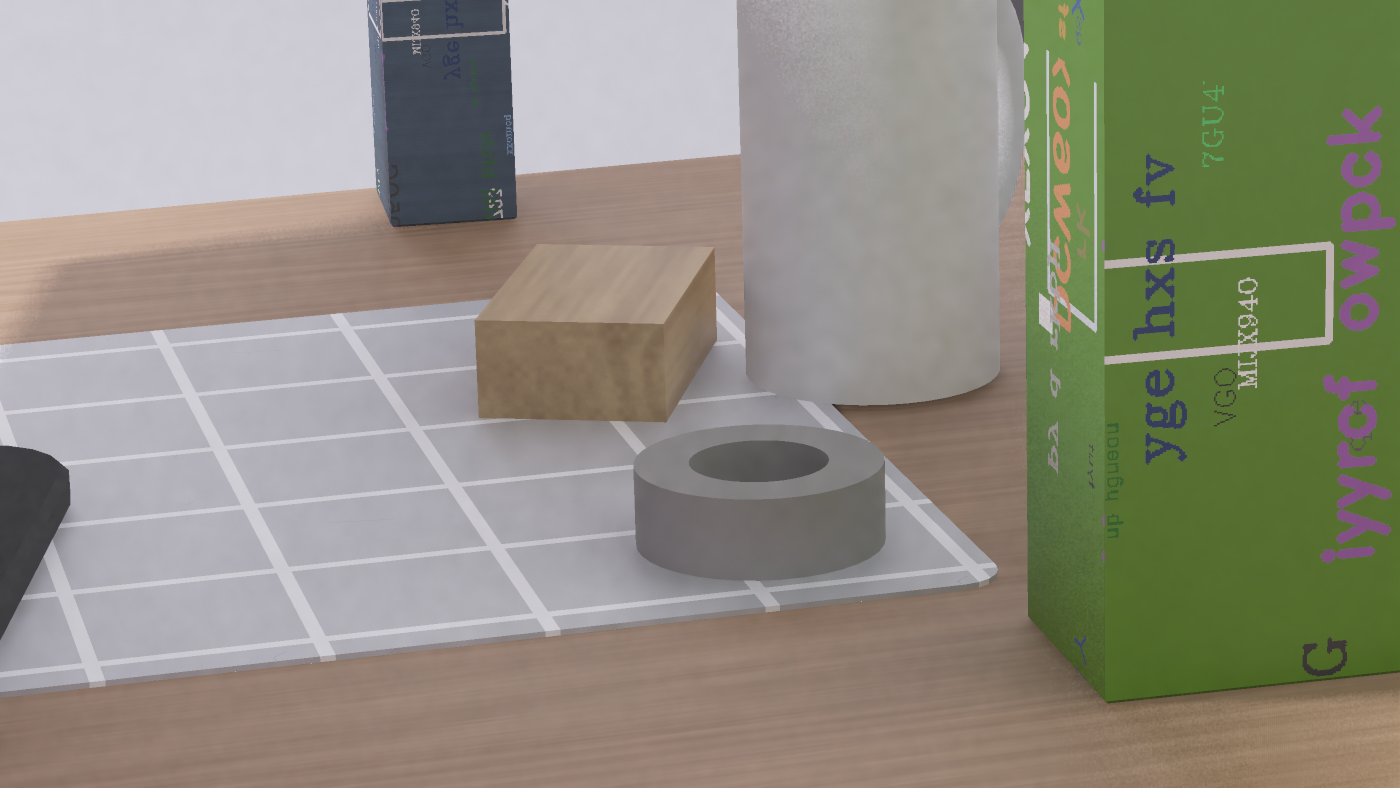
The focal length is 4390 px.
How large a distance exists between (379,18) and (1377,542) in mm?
470

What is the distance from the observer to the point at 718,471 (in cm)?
101.3

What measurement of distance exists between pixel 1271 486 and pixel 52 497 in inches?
11.63

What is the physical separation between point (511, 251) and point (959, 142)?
0.696ft

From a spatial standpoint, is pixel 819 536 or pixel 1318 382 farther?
pixel 819 536

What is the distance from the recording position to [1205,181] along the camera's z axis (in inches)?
34.38

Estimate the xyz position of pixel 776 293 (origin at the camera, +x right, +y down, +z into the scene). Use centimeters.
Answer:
(1.9, -2.5, 110.9)

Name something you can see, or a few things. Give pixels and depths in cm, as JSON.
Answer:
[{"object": "mug", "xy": [876, 193], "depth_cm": 109.0}]

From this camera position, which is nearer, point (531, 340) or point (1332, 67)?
point (1332, 67)

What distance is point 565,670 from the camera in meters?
0.93

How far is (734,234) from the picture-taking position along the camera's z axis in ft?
4.20

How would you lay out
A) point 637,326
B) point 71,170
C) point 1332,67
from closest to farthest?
point 1332,67 < point 637,326 < point 71,170

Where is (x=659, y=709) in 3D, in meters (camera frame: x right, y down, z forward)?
(-0.008, 0.065, 0.905)

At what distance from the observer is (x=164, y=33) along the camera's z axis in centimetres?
533.6

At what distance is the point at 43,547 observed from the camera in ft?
3.29

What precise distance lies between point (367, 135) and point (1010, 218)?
3.52 metres

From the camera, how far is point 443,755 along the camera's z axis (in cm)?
88.3

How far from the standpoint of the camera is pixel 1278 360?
887 millimetres
